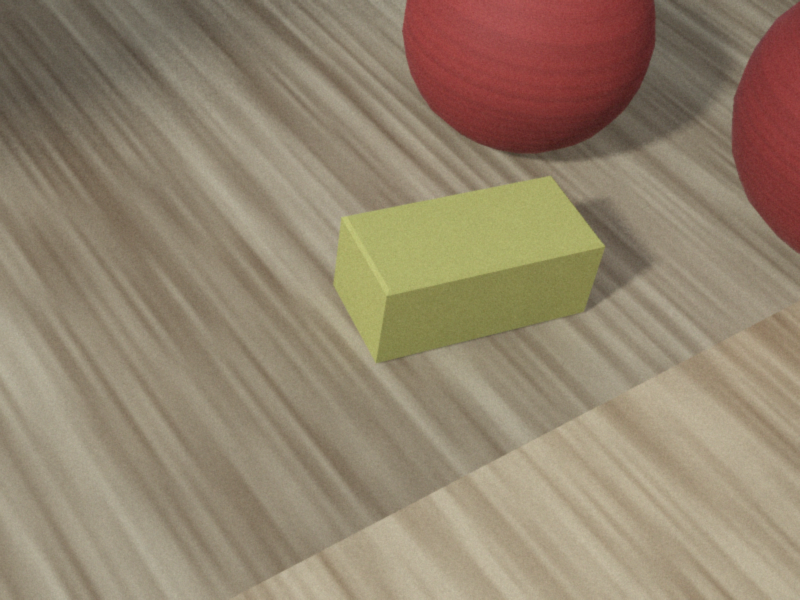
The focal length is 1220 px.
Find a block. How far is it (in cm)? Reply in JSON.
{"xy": [464, 266], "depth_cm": 26.6}
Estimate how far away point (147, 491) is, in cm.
24.3
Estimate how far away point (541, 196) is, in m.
0.29
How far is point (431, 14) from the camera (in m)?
0.30
